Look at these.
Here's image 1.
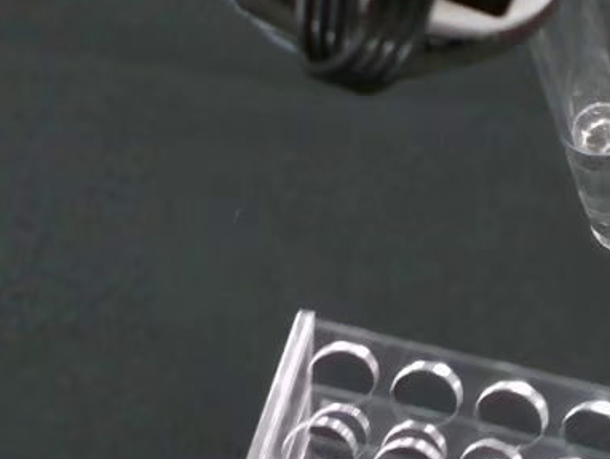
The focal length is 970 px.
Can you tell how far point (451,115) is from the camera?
43.5 centimetres.

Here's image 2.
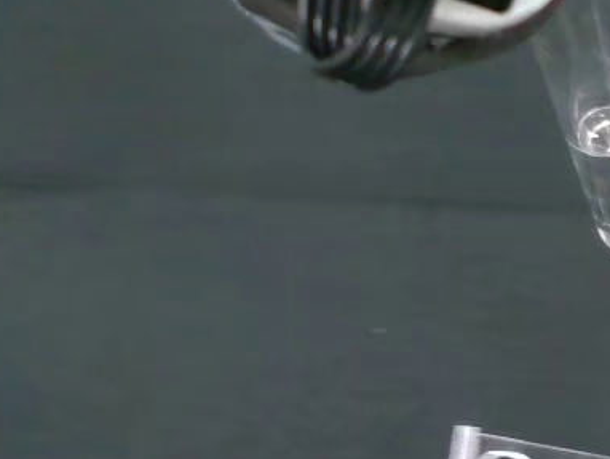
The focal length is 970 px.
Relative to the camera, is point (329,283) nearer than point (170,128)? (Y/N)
Y.

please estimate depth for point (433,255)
48.0 centimetres.

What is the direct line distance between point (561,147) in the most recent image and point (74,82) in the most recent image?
29.2 centimetres.

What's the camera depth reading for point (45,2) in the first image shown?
47.8 centimetres.

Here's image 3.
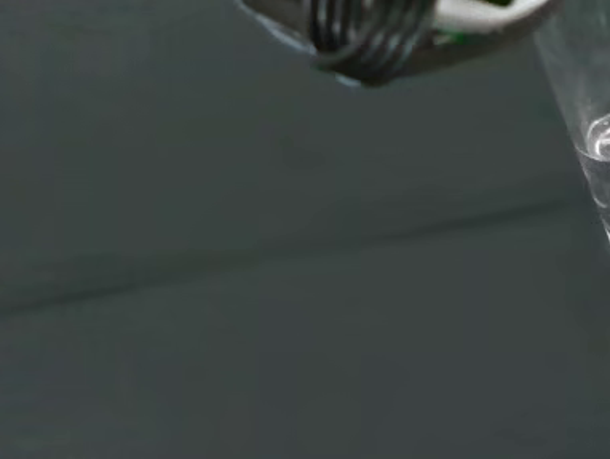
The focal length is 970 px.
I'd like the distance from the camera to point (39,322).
50.4 centimetres.

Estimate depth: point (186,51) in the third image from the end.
45.9 centimetres.

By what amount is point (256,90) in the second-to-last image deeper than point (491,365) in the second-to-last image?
15.0 centimetres.

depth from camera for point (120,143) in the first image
42.0 centimetres.

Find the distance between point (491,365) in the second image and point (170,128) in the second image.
23.9 centimetres.

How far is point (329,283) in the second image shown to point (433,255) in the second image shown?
5.4 centimetres.

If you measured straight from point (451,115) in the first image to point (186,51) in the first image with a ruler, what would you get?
12.7 centimetres.

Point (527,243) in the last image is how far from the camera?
50.8 centimetres.

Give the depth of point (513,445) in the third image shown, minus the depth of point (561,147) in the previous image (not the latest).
-10.0 centimetres.

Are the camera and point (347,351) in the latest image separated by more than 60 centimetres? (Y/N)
N.

